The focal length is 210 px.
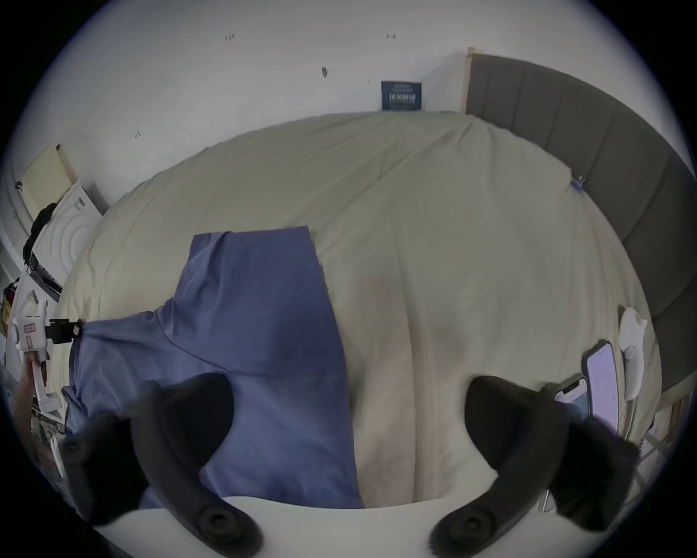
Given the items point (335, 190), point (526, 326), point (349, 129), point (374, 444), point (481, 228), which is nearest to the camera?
point (374, 444)

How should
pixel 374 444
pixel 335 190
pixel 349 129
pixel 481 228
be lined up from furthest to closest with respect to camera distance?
pixel 349 129 → pixel 335 190 → pixel 481 228 → pixel 374 444

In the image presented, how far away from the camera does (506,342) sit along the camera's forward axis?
14.7 cm

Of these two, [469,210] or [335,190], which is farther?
[335,190]

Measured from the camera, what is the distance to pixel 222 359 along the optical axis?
0.19 metres

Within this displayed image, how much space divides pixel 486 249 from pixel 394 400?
0.608 ft

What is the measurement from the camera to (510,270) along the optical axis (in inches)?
7.18

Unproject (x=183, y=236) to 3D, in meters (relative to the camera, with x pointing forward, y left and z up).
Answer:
(0.268, 0.277, 0.072)

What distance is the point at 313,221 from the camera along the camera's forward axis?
244mm

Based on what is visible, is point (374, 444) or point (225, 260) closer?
point (374, 444)

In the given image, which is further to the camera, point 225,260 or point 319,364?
point 225,260

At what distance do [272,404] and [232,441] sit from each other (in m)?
0.06

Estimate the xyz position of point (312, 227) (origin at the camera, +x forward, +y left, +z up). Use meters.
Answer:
(0.239, 0.044, 0.062)

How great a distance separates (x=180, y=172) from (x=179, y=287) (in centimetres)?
60.5

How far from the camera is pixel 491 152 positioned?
0.31m

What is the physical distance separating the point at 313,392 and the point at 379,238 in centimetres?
16.5

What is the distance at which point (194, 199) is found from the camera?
1.100 ft

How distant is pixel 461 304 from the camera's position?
0.17 m

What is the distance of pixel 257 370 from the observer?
17.2cm

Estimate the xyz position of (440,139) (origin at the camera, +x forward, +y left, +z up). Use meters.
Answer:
(0.358, -0.203, 0.308)

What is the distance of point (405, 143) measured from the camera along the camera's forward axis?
0.35m

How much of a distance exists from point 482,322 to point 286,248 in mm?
211

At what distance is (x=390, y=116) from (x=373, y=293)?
2.049 feet
